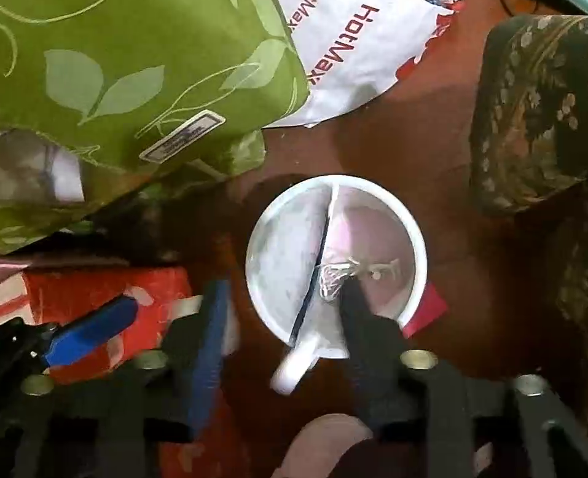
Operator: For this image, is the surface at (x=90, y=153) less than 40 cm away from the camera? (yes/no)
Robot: Yes
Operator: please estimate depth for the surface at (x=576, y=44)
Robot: Depth: 13.3 cm.
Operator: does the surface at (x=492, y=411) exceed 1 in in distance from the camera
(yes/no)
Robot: Yes
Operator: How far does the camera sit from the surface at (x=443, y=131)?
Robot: About 51.8 cm.
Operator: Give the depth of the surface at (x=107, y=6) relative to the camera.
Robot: Its depth is about 11.0 cm.
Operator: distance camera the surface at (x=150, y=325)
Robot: The depth is 50.6 cm.
